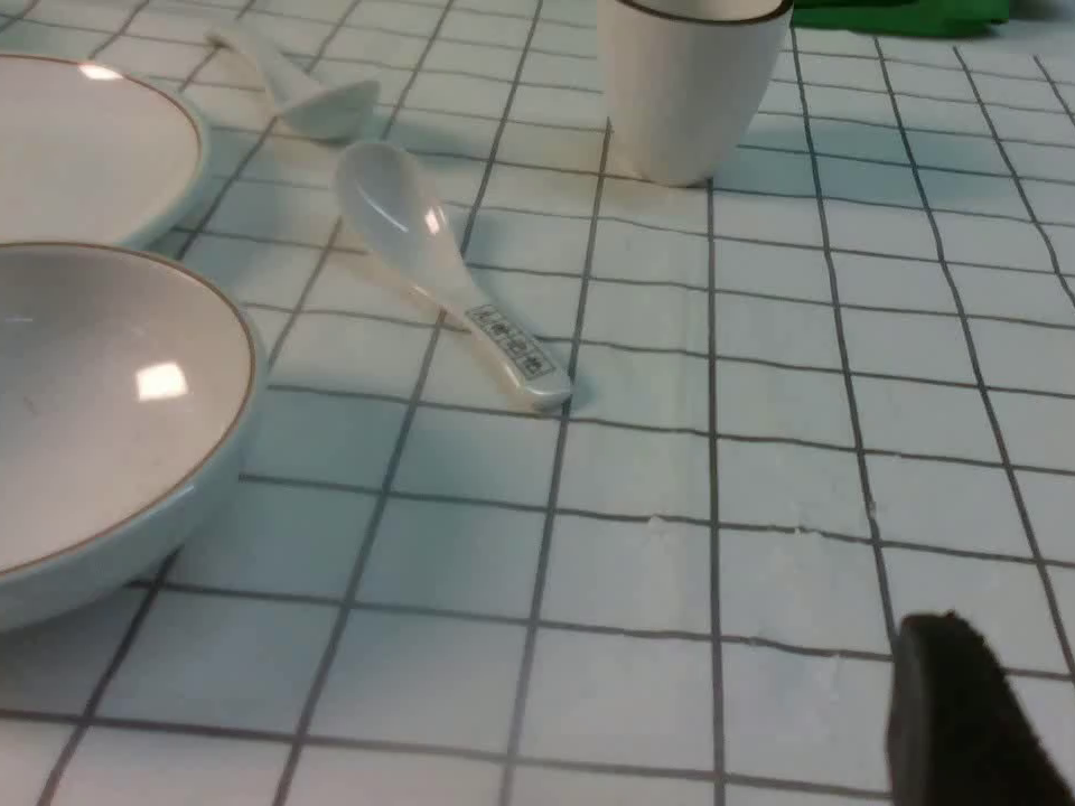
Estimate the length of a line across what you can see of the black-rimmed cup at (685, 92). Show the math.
True span ≈ 6.6 cm
Opposite edges: (605, 92), (764, 92)
Apparent span = 764 - 605 = 159 px
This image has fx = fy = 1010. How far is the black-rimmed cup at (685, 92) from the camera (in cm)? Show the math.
Distance = focal length × true span / apparent span = 1010 × 6.6 / 159 = 41.9 cm
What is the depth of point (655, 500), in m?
0.308
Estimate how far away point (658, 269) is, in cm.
40.2
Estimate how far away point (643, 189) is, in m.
0.445
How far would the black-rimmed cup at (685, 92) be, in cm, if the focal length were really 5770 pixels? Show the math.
Distance = focal length × true span / apparent span = 5770 × 6.6 / 159 = 239.5 cm
